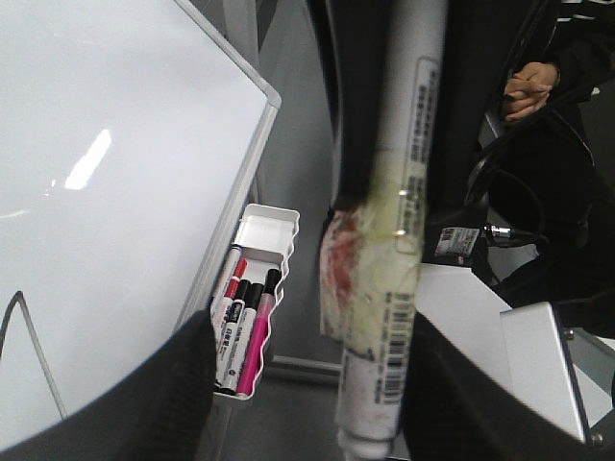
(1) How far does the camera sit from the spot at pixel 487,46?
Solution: approx. 9.0 cm
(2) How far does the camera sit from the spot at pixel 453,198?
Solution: approx. 10.0 cm
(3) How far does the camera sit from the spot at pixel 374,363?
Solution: approx. 9.1 cm
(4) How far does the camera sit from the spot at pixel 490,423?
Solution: approx. 8.1 cm
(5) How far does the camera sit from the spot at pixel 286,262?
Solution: approx. 59.9 cm
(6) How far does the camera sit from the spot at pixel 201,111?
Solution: approx. 49.3 cm
